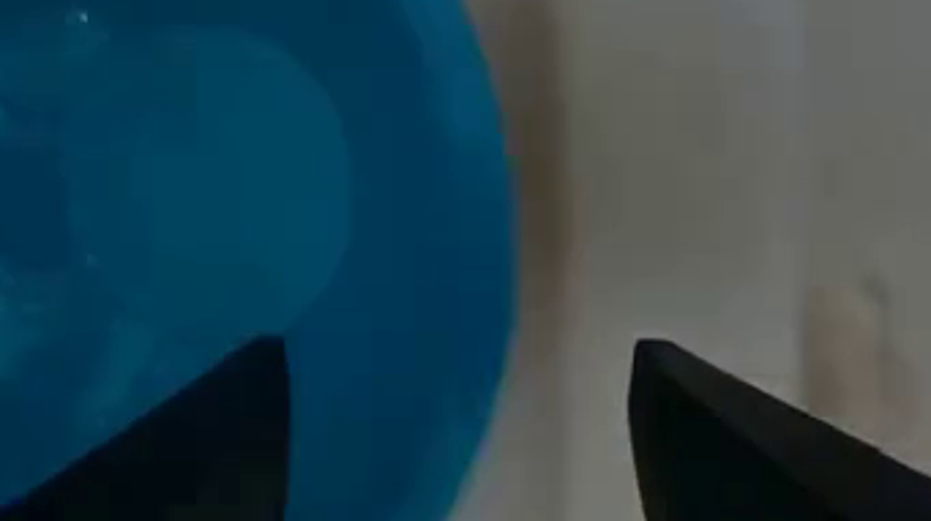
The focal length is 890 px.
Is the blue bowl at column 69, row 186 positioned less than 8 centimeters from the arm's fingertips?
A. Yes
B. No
B
